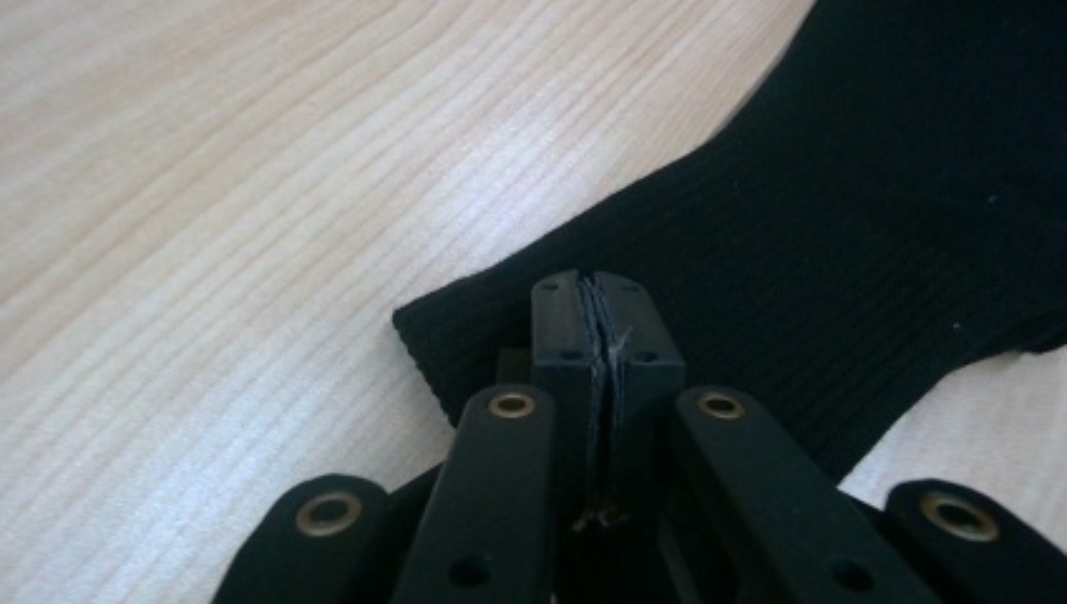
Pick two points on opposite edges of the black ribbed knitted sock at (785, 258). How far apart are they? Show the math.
Physical size ≈ 7.9 cm
Edge pixels: (715, 142), (888, 429)
Size in pixels = √((888 - 715)² + (429 - 142)²) = 335 px
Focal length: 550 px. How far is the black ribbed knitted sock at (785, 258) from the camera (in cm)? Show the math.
Distance from the camera = focal length · physical size / size in pixels = 550 · 7.9 / 335 = 13.0 cm
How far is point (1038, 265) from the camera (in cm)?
12.3
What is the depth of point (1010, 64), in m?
0.169
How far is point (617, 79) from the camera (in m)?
0.157
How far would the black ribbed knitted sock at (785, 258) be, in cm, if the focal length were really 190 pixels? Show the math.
Distance from the camera = focal length · physical size / size in pixels = 190 · 7.9 / 335 = 4.5 cm
